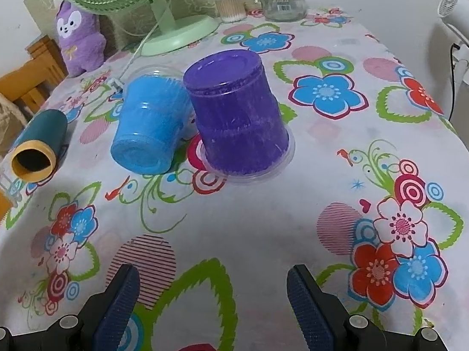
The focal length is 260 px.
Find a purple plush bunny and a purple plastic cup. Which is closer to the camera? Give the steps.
Purple plush bunny: pixel (80, 39), depth ≈ 47.4 cm
Purple plastic cup: pixel (239, 122), depth ≈ 16.0 cm
Comparison: 16.0 < 47.4
Answer: purple plastic cup
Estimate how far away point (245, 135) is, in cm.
16.6
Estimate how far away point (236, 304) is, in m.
0.148
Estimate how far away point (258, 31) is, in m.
0.384
